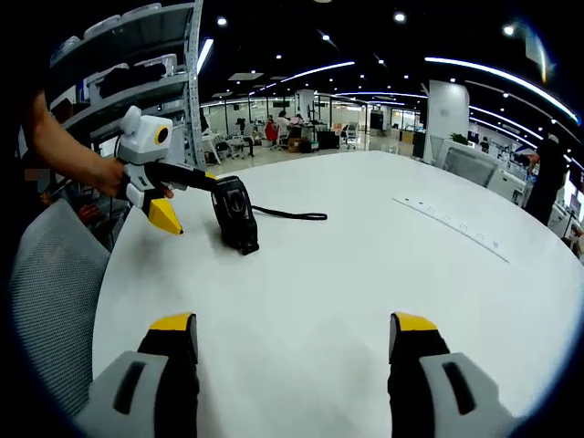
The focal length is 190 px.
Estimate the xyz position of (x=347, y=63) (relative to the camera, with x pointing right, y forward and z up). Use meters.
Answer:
(1.300, 3.444, 4.071)

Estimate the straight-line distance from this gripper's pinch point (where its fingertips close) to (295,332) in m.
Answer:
0.042

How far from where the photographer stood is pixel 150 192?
6.60 inches

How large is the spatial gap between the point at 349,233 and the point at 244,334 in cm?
20.2

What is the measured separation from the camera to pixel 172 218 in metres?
0.167

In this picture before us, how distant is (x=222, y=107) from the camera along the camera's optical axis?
195.96 inches

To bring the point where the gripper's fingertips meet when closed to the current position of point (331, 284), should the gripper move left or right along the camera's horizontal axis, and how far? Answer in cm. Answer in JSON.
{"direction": "right", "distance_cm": 3.5}

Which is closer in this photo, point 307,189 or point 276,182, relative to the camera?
point 307,189

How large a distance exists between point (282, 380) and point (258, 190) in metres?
0.391

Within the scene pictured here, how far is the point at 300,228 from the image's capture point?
0.972ft

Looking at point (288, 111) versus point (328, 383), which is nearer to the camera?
point (328, 383)

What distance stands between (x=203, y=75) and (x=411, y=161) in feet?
17.664

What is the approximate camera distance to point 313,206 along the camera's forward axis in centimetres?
35.7

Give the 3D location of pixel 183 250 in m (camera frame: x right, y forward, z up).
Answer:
(-0.167, 0.254, -0.038)

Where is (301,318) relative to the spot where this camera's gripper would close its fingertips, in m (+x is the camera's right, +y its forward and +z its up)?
(0.002, 0.040, -0.024)

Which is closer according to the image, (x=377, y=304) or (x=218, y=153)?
(x=377, y=304)

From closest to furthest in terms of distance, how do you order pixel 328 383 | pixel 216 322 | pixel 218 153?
pixel 328 383 → pixel 216 322 → pixel 218 153

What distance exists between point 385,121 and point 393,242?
644.4 centimetres

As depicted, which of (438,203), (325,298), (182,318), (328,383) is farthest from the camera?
(438,203)

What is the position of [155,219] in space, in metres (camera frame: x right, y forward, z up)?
(-0.146, 0.163, 0.006)

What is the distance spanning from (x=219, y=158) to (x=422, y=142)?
5.173m

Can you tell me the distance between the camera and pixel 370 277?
0.665ft

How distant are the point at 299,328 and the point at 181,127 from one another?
1.261 m

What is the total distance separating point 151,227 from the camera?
1.030 feet

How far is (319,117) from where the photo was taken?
206.14 inches

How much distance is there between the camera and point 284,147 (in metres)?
4.948

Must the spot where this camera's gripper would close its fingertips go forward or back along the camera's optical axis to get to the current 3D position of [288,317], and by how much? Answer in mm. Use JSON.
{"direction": "forward", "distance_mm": 41}
